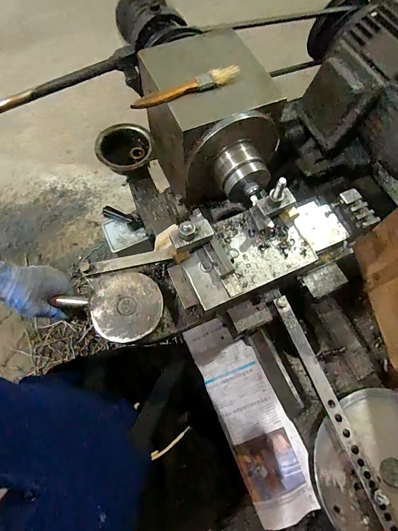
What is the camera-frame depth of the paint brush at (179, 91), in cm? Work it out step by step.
Edge pixels: (132, 104), (240, 71)
Real size across the line of sight ≈ 14.8 cm
Size in pixels = √((240 - 132)² + (104 - 71)²) = 113 px
Focal length ≈ 300 px
Distance from the camera = focal length · real size / size in pixels = 300 · 14.8 / 113 = 39.3 cm
